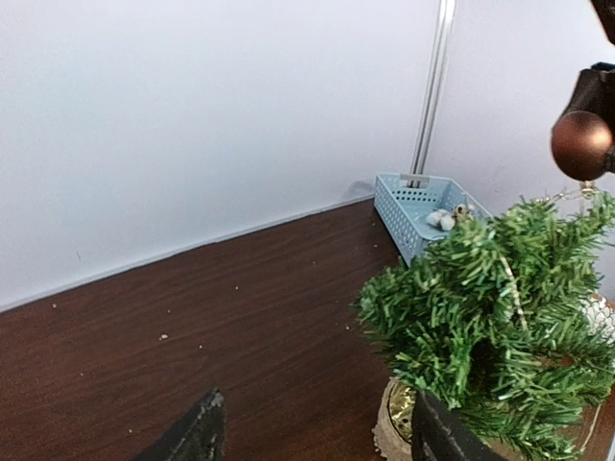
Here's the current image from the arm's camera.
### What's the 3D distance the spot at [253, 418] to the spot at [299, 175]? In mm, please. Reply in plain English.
approx 497 mm

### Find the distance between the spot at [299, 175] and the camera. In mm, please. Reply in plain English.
That's 678 mm.

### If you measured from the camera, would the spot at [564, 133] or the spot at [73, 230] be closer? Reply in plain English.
Should be the spot at [564, 133].

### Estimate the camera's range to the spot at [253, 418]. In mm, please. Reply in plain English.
Estimated at 310 mm.

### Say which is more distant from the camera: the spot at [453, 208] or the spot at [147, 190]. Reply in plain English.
The spot at [453, 208], I'd say.

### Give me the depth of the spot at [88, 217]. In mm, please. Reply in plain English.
About 439 mm.

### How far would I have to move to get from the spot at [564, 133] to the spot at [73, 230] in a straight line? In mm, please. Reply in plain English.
About 623 mm.

